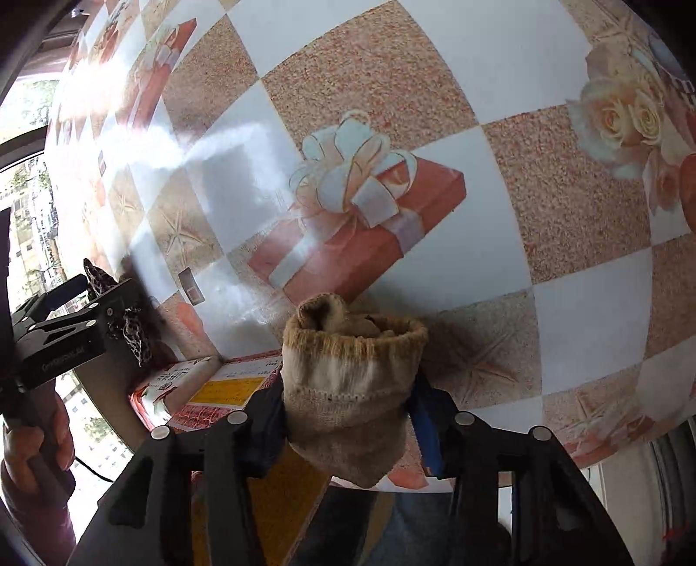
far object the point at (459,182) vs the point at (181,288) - the point at (181,288)
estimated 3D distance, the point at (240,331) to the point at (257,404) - 3 inches
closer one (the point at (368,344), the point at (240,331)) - the point at (368,344)
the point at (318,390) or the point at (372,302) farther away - the point at (372,302)
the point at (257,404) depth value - 3 inches
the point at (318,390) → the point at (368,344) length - 1 inch
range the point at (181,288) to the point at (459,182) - 7 inches
